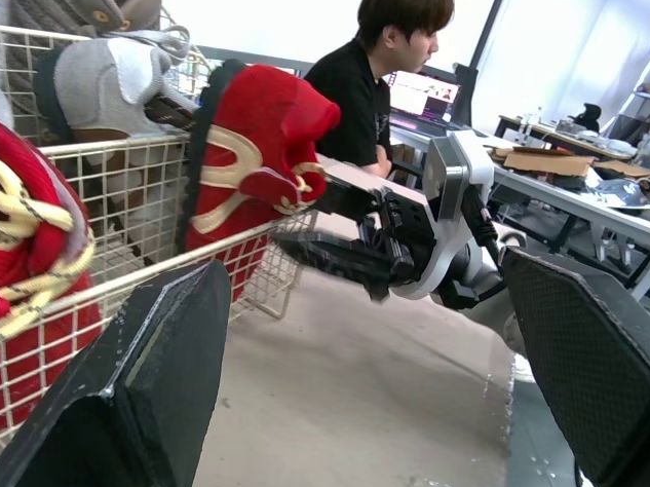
Q1. Which of point (356, 415) and point (139, 58) is at the greater distance from the camera?
A1. Probably point (356, 415).

Q2. What's the z-distance of point (80, 94) from the camera?
A2. Around 21.5 cm.

Q3. what is distance of point (515, 444) to the camera
A3. 29.0 cm from the camera.

Q4. how far apart point (456, 194) and point (585, 359)
A4. Roughly 17.7 cm.

Q5. From this vantage point, how far off is point (456, 194)?
A5. Its depth is about 23.6 cm.

Q6. What is the depth value of point (585, 359)?
A6. It's 6.9 cm away.

